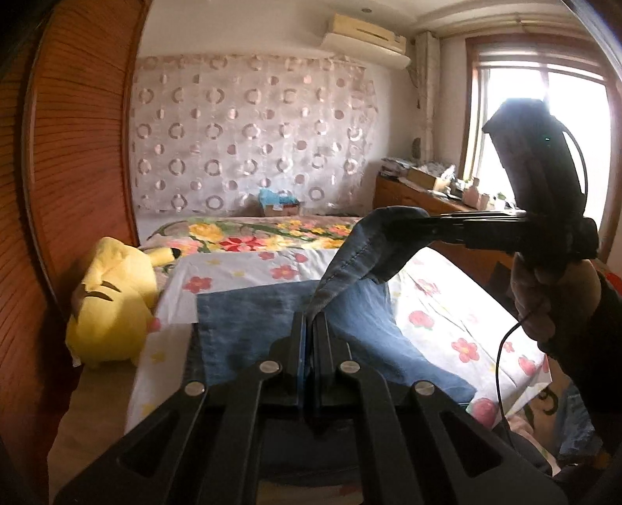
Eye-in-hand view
Going straight from the jeans seen at (272,315) to the bed seen at (448,303) covers 1.1 ft.
The jeans seen at (272,315) have a depth from the camera of 0.9 ft.
The distance between the camera and the spot at (437,189) comes out to 5.6 ft.
